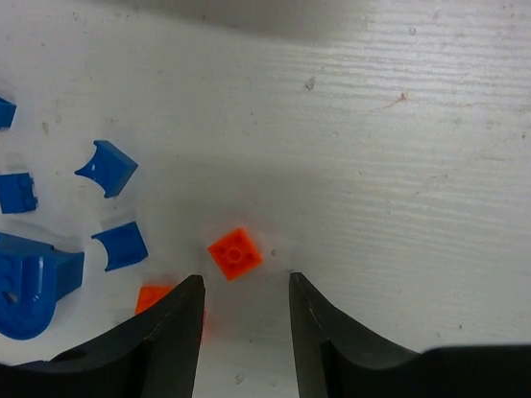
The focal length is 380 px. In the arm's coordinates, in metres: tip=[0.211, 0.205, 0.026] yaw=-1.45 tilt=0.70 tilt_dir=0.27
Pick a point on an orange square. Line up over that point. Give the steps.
Orange square: pixel (234, 253)
Where the gripper would land: (248, 278)
Offset right in the image ≈ -0.005 m
Offset up in the image ≈ 0.011 m
Image right, in the arm's axes = (cos(yaw), sin(yaw)) = (cos(-1.45), sin(-1.45)) = (0.121, -0.993)
Image up, in the arm's axes = (-sin(yaw), cos(yaw)) = (0.993, 0.121)
Move = offset right × image right + offset up × image up = -0.005 × (0.121, -0.993) + 0.011 × (0.993, 0.121) = (0.010, 0.006) m
Target = tip + move = (0.211, 0.205) + (0.010, 0.006) = (0.221, 0.211) m
Length of the move = √(0.010² + 0.006²) = 0.012 m
Lined up to begin with (within 0.02 m)? 0.012 < 0.02, so yes
